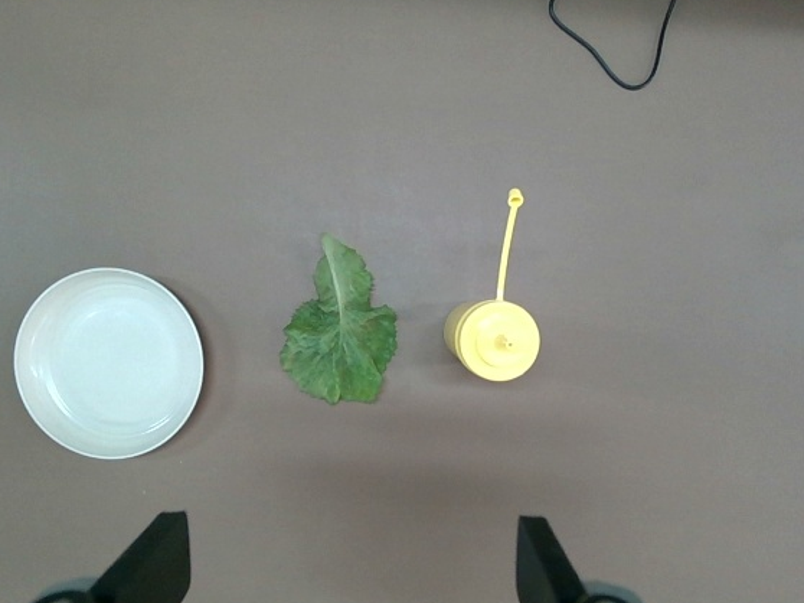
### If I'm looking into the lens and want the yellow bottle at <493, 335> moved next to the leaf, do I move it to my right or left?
right

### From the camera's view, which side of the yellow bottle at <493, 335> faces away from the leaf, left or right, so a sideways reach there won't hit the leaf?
right

